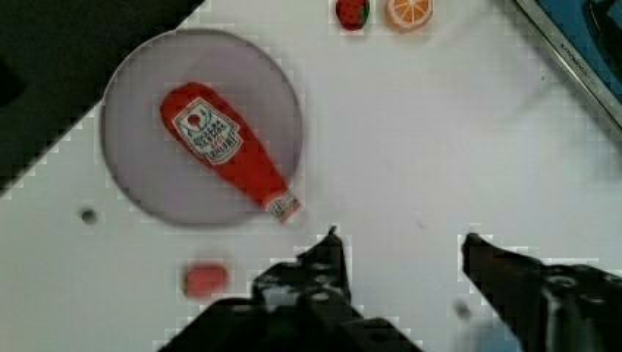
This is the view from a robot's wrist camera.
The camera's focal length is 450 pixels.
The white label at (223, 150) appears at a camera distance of 520 millimeters.
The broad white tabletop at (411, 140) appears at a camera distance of 582 millimeters.
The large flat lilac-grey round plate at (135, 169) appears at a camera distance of 551 millimeters.
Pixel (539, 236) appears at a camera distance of 586 millimeters.
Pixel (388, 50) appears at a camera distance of 579 millimeters.
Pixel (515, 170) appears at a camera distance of 586 millimeters.
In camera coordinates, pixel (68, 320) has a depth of 561 millimeters.
